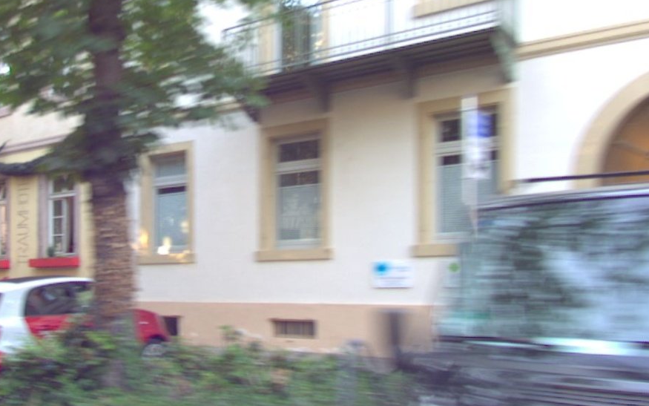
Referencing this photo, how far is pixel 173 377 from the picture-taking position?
25.2ft

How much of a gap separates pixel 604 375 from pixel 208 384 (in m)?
6.01

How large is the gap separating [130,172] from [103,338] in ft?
5.21

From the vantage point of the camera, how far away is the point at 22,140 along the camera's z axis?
16360 mm

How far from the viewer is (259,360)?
9.83 meters

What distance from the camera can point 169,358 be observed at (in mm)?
8829

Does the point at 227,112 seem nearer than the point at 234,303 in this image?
Yes

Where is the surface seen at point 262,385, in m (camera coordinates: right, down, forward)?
(-0.65, 1.90, 7.89)

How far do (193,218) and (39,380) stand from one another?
715 centimetres

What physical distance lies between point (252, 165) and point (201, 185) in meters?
1.14

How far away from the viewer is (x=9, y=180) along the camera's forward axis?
1650cm

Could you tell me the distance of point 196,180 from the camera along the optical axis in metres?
13.9

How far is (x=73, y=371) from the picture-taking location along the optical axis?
690cm

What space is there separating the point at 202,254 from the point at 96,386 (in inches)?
268

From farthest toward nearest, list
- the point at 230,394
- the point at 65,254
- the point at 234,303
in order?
the point at 65,254, the point at 234,303, the point at 230,394

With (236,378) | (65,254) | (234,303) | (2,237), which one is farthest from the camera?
(2,237)

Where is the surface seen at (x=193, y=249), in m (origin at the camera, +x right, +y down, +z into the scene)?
(-2.45, 0.83, 13.77)

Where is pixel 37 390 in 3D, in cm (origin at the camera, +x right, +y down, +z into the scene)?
(-286, 181, 697)

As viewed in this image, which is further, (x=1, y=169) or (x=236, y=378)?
(x=1, y=169)

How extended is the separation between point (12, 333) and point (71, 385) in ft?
6.09

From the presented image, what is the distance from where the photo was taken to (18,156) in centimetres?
1642

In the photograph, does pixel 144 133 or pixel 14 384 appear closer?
pixel 144 133

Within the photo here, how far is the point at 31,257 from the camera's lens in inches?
627
